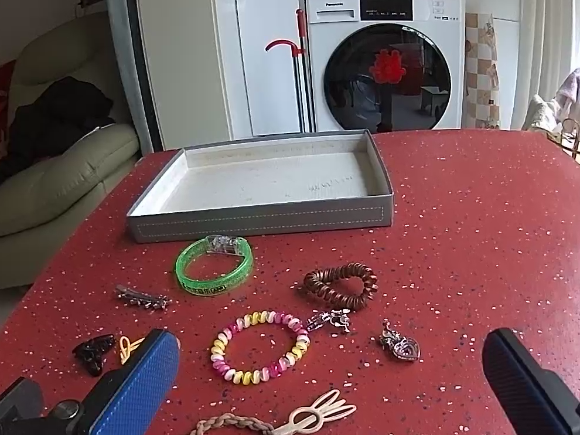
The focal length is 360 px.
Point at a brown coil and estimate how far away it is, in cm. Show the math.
Location: (320, 280)
Endpoints: (315, 295), (377, 282)
Span in the image = √((377 - 315)² + (295 - 282)²) = 63 px
Real span ≈ 4.8 cm
Distance from the camera = focal length · real span / span in the image = 360 · 4.8 / 63 = 27.4 cm
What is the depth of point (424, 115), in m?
1.355
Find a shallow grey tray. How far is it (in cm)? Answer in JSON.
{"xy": [297, 182], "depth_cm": 45.2}
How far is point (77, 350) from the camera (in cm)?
22.6
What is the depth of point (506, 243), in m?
0.328
